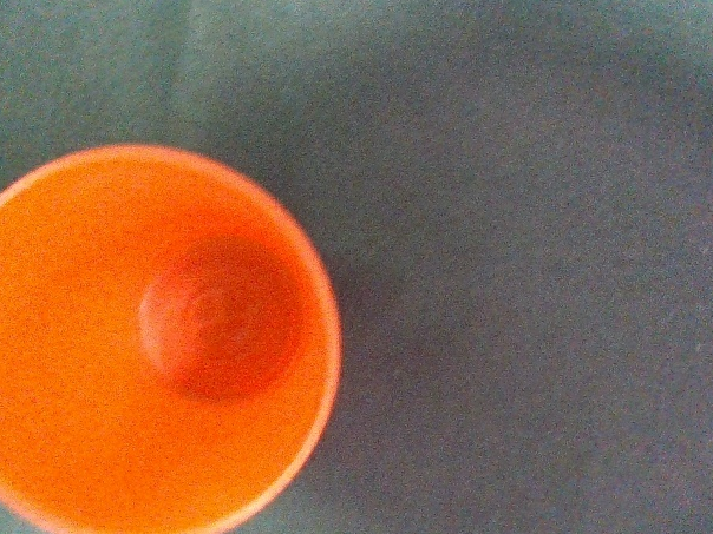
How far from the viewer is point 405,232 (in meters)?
0.218

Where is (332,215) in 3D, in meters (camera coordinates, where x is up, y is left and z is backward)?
(0.016, 0.007, -0.218)

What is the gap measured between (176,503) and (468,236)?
0.376 feet

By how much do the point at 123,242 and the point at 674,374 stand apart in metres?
0.163

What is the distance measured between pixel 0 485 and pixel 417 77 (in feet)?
0.506

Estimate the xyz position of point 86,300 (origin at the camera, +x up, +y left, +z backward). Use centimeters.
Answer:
(-0.9, 6.9, -18.6)

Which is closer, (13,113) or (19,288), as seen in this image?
(19,288)

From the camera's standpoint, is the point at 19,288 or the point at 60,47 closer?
the point at 19,288

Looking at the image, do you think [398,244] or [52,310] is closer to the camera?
[52,310]

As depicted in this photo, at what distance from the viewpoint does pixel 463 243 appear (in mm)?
218

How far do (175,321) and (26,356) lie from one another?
59 millimetres

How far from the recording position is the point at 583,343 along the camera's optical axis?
21.7 cm

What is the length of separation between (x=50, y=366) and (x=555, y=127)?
0.507 feet

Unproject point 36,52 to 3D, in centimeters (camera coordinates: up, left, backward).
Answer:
(6.5, 9.7, -22.0)

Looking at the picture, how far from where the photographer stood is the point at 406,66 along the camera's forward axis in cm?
21.8

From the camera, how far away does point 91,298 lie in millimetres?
187

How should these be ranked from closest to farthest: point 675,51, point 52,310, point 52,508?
point 52,508 < point 52,310 < point 675,51

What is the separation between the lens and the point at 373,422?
21.8 centimetres

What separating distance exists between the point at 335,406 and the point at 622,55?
13.6cm

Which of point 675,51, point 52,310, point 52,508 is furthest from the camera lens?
point 675,51

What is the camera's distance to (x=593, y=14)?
218 mm

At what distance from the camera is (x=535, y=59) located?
21.8 centimetres

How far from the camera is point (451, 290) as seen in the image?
218 millimetres
